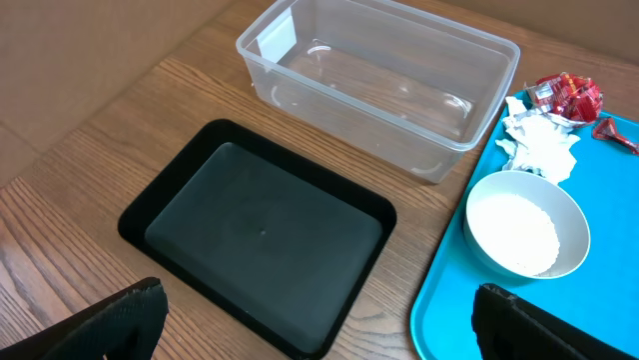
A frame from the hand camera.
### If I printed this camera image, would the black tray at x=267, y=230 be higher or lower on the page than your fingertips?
higher

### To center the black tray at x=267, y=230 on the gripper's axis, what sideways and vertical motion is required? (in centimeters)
left: 6.5 cm, then down: 15.3 cm

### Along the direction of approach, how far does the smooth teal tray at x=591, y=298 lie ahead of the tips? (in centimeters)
about 17.9 cm

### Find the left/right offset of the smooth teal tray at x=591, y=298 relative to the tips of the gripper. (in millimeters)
right: 285 mm

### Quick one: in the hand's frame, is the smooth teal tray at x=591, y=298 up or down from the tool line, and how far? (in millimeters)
down: 188 mm

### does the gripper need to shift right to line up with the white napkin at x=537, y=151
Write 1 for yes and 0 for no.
1

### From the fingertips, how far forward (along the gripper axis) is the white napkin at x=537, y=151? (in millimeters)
about 297 mm

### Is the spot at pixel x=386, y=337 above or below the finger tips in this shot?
below

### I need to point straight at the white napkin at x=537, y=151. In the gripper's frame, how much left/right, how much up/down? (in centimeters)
right: 26.4 cm, then down: 6.8 cm

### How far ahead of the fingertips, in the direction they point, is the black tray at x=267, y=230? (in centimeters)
about 25.3 cm

